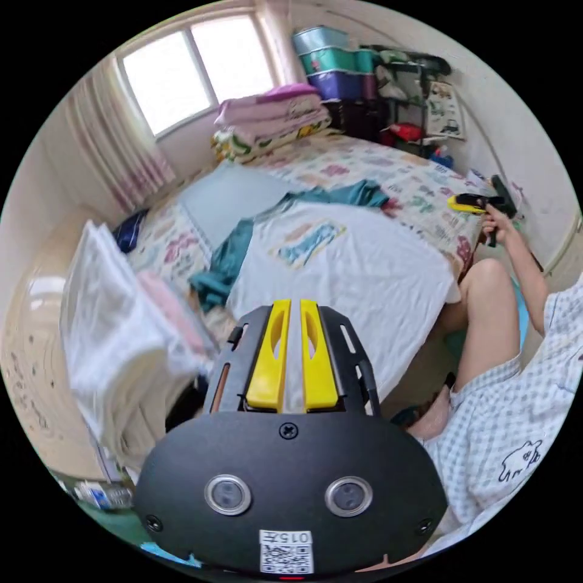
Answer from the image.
Q: Quick one: point [406, 399] or point [353, 294], which is farther out from the camera?
A) point [406, 399]
B) point [353, 294]
A: A) point [406, 399]
Q: Quick one: point [274, 180] or point [344, 263], which is farther out from the camera?
A) point [344, 263]
B) point [274, 180]
A: B) point [274, 180]
Q: Quick one: point [266, 283] or point [341, 303], which is farther out from the camera?
A) point [266, 283]
B) point [341, 303]
A: A) point [266, 283]
Q: Give me the range from the camera to point [395, 160].
A) 127.8 centimetres
B) 85.1 centimetres
C) 56.7 centimetres
A: B) 85.1 centimetres
